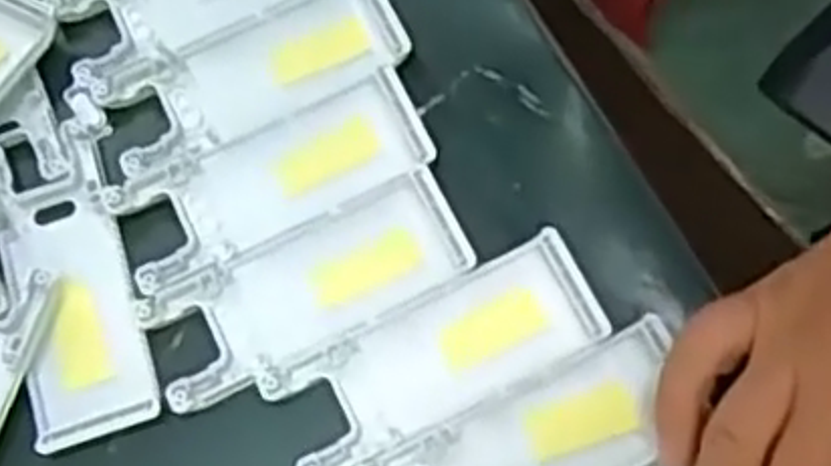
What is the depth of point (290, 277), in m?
0.401
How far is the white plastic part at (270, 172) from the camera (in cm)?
41.8
